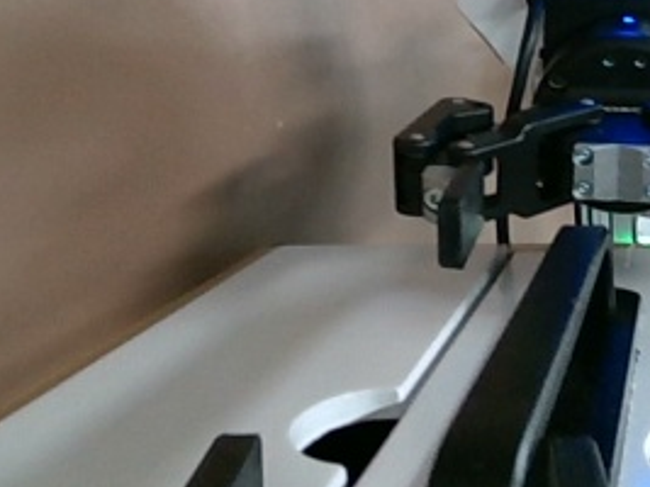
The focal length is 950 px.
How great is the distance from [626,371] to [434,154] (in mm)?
121

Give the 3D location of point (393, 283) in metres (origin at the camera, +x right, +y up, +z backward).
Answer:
(0.025, -0.014, -0.338)

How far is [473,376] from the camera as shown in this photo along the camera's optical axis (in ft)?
0.84

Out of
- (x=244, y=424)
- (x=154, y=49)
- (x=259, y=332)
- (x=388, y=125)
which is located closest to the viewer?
(x=244, y=424)

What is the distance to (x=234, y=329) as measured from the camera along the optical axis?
31.2cm

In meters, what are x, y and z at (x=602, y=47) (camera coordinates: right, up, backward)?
(0.107, 0.075, -0.349)

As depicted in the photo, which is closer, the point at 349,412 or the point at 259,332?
the point at 349,412

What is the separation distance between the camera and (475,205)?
0.32 metres

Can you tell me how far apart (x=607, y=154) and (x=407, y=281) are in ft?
0.28

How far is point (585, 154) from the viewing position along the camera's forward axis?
335mm

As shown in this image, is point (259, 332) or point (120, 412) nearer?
point (120, 412)

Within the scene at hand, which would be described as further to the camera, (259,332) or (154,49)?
(154,49)

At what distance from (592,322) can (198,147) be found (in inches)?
7.38

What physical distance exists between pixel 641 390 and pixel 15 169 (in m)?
0.18

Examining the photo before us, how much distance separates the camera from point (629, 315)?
0.884 feet

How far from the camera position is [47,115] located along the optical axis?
0.965 feet

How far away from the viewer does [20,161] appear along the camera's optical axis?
0.28 metres

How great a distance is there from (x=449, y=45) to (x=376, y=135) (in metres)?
0.20

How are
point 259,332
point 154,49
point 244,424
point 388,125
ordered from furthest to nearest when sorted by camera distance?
point 388,125
point 154,49
point 259,332
point 244,424

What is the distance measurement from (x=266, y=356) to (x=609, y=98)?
161 mm

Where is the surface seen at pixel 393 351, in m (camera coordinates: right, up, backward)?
(0.020, -0.030, -0.273)

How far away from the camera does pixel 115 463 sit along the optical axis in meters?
0.23

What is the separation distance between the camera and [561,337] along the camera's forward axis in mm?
178
